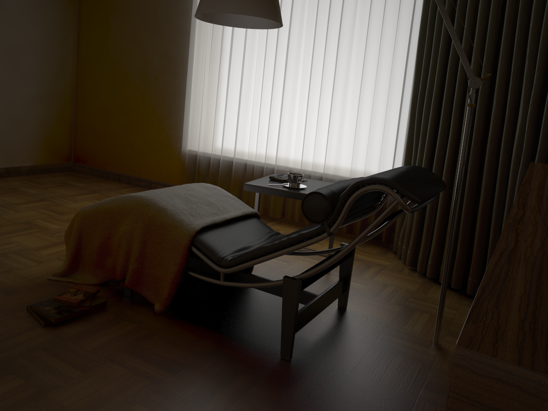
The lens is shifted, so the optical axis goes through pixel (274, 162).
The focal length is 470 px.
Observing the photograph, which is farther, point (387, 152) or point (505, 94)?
point (387, 152)

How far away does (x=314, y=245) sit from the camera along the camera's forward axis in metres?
3.48

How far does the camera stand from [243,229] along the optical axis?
7.95 ft

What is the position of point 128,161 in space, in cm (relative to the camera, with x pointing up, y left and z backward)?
(2, 154, -501)

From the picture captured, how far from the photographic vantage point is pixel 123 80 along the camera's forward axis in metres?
4.96

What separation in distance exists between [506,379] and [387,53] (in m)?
3.41

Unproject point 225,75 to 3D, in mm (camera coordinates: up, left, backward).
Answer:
(783, 432, -4218)

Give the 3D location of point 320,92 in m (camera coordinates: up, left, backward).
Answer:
(0.55, -0.37, -3.73)

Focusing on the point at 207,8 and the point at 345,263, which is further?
the point at 345,263

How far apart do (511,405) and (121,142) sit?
509cm

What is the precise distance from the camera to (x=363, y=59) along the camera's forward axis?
11.7 feet

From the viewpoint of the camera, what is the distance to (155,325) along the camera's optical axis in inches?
82.6

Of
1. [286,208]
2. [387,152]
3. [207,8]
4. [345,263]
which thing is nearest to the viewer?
[207,8]

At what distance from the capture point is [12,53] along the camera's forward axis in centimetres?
468

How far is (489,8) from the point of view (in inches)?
105

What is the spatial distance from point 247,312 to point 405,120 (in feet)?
6.17

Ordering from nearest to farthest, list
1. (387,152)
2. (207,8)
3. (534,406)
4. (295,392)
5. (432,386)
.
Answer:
(534,406), (295,392), (432,386), (207,8), (387,152)

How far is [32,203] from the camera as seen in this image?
3.91 m

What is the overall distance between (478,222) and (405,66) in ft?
4.17

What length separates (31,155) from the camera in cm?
502

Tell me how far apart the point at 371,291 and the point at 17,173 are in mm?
3943

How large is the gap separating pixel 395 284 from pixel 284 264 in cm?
69

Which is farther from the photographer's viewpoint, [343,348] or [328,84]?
[328,84]
